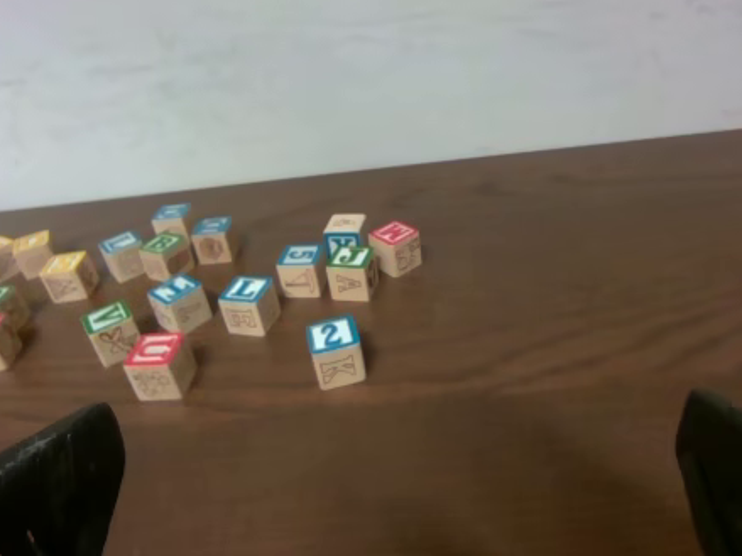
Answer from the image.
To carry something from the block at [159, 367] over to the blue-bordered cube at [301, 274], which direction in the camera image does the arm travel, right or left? right
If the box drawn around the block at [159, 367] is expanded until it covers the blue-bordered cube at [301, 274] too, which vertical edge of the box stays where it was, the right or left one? left
